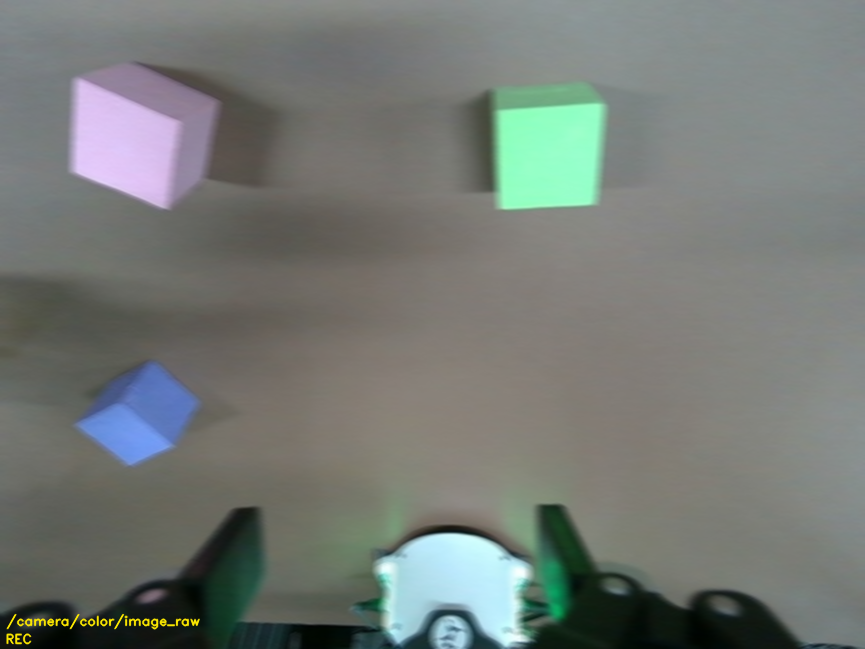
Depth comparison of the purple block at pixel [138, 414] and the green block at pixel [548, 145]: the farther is the purple block.
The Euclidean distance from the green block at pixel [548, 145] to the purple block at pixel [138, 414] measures 398 mm.
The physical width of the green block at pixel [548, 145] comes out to 62 mm.
